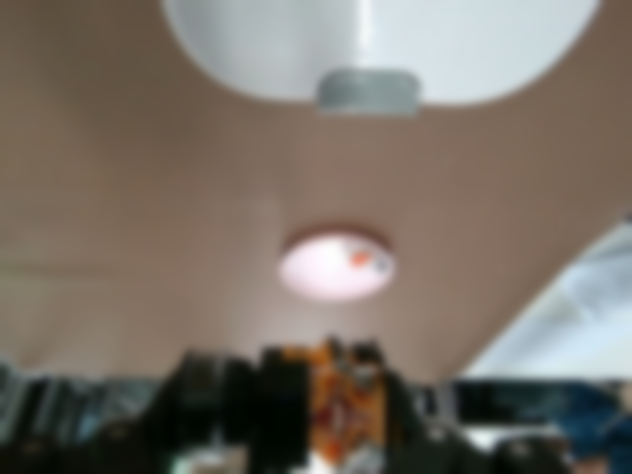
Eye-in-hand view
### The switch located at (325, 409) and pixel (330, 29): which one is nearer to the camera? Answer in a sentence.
The switch located at (325, 409) and pixel (330, 29) differ in depth, and the closer of them is the switch located at (325, 409).

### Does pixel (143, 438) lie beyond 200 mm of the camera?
nope

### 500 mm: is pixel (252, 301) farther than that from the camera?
yep

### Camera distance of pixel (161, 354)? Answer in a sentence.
Pixel (161, 354) sits 1035 mm from the camera.

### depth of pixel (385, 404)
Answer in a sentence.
Pixel (385, 404) is at a depth of 137 mm.

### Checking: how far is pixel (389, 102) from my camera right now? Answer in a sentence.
Pixel (389, 102) sits 268 mm from the camera.

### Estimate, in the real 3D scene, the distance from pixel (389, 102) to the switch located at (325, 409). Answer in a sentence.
A straight line from pixel (389, 102) to the switch located at (325, 409) would be 202 mm long.

